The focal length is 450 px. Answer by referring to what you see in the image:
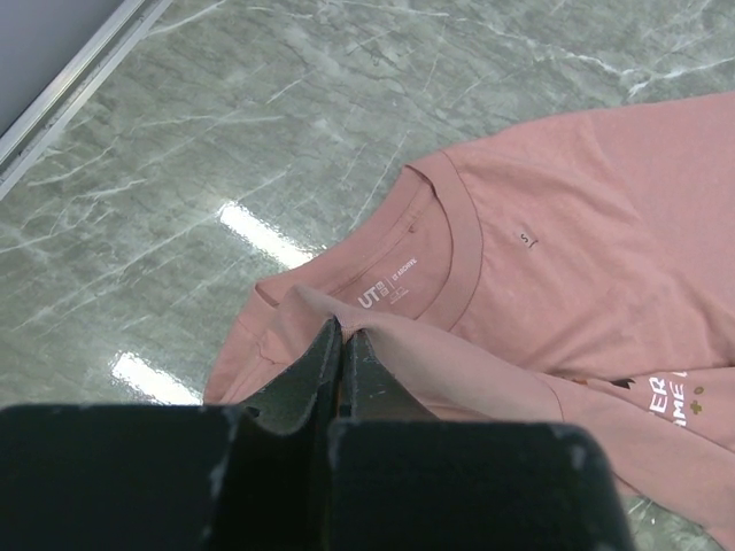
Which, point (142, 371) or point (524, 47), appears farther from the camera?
point (524, 47)

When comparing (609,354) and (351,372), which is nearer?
(351,372)

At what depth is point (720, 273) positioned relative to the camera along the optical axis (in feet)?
1.23

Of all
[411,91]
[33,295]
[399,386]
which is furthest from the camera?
[411,91]

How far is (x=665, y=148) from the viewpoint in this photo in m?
0.37

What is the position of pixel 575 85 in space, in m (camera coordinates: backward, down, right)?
(-0.363, -0.158, 0.171)

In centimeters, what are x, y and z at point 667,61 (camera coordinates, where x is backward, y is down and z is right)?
(-38.2, -18.7, 26.0)

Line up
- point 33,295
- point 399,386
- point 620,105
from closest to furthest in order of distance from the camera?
point 399,386, point 33,295, point 620,105

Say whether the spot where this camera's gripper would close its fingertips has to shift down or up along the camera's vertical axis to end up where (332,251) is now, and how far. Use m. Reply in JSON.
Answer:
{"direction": "up", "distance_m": 0.035}

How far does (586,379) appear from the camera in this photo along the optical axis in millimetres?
341

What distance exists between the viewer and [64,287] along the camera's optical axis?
28.2 centimetres

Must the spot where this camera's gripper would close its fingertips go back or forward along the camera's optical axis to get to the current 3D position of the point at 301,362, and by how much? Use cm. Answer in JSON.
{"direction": "back", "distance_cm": 4.3}

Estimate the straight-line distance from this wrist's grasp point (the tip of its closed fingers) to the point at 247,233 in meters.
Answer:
0.18

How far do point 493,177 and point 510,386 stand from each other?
15.1 cm

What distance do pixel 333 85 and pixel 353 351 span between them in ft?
0.87

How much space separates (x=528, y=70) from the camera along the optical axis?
1.169 ft

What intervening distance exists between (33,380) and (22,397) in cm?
1.2

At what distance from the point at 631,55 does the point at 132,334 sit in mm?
445

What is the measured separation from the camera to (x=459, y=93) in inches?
13.51

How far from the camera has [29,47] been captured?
0.29 meters

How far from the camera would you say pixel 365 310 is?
27.6 cm

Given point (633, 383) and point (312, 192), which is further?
point (633, 383)

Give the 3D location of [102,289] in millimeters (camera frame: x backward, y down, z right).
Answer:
(-286, 7, -169)

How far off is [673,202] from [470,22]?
8.78 inches

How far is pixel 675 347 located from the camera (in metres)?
0.36

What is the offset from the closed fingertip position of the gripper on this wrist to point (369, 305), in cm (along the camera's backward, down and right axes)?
(-14.9, 0.0, 0.8)

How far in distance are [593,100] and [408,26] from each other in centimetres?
16.3
